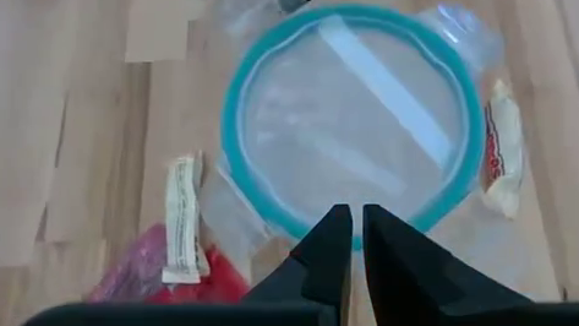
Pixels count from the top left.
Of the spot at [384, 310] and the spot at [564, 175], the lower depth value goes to the spot at [384, 310].
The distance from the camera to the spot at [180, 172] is 25.2 centimetres.
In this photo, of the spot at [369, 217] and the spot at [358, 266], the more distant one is the spot at [358, 266].
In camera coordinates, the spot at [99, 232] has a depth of 24.8 centimetres.
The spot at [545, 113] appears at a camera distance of 25.0 centimetres.
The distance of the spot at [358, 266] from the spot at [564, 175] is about 14.4 centimetres.
